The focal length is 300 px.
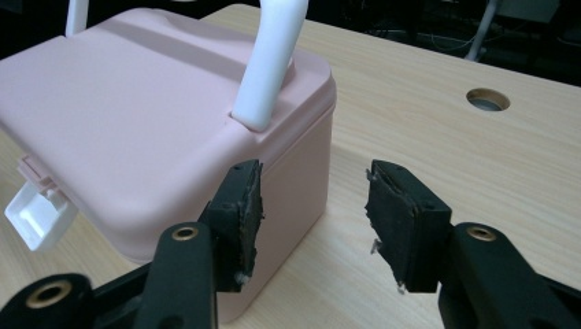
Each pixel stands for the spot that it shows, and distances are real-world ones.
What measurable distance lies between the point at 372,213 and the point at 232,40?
0.159 meters

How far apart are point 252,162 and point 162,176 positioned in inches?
2.24

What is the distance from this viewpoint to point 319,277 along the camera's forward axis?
0.242m

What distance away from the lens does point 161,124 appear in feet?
0.505

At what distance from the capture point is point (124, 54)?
201mm

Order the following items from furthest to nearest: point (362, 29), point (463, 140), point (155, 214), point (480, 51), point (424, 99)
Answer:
1. point (362, 29)
2. point (480, 51)
3. point (424, 99)
4. point (463, 140)
5. point (155, 214)

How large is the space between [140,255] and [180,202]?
2.9 centimetres

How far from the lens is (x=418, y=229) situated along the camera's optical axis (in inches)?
2.82

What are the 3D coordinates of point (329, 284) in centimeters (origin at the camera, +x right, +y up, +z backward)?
(3.2, -9.6, -23.8)

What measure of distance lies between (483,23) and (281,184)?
167.1 centimetres

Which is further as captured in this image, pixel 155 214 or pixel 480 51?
pixel 480 51

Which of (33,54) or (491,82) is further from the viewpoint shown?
(491,82)

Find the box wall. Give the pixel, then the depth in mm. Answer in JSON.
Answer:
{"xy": [292, 195], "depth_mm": 206}

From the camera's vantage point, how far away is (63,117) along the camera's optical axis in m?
0.163

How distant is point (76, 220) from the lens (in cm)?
29.7

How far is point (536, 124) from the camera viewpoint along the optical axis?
343mm

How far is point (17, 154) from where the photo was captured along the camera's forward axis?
373 millimetres

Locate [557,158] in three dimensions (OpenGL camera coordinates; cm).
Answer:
(27.7, 0.6, -30.7)
